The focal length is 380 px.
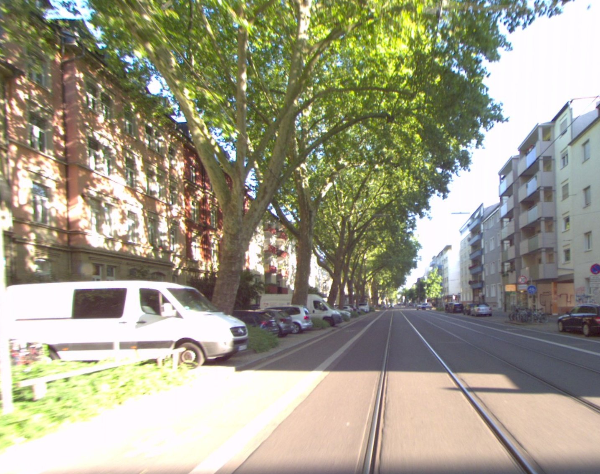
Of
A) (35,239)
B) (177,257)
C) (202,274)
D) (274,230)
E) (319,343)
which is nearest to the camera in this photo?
(319,343)

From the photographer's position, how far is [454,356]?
407 inches

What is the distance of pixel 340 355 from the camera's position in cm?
1240

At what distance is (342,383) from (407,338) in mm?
10084

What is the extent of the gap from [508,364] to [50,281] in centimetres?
2239

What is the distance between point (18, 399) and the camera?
6424 mm

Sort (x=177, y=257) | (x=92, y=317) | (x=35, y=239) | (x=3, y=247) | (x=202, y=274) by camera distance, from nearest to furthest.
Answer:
(x=92, y=317)
(x=3, y=247)
(x=35, y=239)
(x=177, y=257)
(x=202, y=274)

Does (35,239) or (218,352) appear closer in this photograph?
(218,352)

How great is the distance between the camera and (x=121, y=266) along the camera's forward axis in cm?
2637

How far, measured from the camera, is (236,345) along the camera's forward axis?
407 inches

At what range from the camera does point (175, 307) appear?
10.3 meters

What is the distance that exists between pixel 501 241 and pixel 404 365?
40.6m

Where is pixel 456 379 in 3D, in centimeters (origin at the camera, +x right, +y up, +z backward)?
(326, -295, -713)

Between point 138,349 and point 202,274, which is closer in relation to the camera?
point 138,349

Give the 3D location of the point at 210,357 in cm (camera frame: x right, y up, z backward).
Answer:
(-211, -298, -972)

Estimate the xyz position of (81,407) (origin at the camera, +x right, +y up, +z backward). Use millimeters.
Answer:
(-3070, -2511, -6048)

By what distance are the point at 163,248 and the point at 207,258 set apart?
7.40 m

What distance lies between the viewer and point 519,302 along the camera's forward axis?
40470mm

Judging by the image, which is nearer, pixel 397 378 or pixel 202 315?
pixel 397 378

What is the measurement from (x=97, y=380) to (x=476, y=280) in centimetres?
6267

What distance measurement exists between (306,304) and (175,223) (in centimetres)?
1364

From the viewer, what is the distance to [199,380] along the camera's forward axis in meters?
9.04

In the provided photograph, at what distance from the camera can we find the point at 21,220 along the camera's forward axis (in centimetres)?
2155
